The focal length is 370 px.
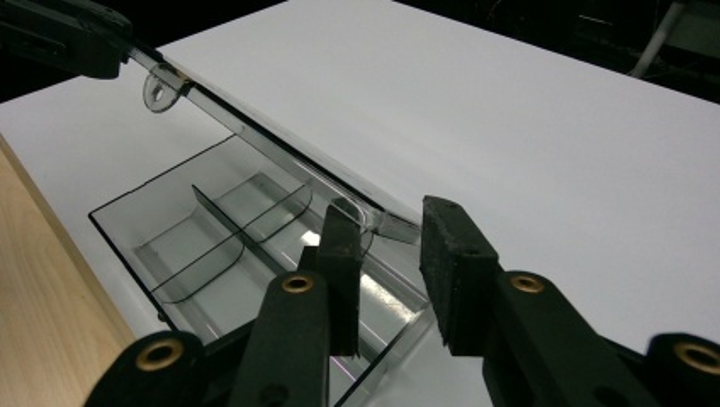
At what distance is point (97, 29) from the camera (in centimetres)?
16.3

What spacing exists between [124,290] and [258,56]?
311 millimetres

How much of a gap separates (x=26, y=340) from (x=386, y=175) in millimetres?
265

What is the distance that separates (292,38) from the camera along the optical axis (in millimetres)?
472

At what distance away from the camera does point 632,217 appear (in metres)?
0.268

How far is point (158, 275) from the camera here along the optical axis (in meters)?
0.236

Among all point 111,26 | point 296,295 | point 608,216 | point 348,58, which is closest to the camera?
point 296,295

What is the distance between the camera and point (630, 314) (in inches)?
8.58

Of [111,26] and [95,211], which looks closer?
[111,26]

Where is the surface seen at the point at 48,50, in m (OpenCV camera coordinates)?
(-0.137, -0.067, 0.161)

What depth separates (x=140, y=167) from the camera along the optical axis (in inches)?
12.27

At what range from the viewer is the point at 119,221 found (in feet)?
0.758

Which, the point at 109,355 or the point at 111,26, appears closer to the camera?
the point at 111,26

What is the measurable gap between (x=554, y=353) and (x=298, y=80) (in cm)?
39.5

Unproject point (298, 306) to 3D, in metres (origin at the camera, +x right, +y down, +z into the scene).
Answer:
(-0.010, 0.018, 0.063)

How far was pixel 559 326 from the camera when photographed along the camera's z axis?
0.058m

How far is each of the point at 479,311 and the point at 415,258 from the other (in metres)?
0.171

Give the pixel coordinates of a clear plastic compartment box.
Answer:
(211, 233)
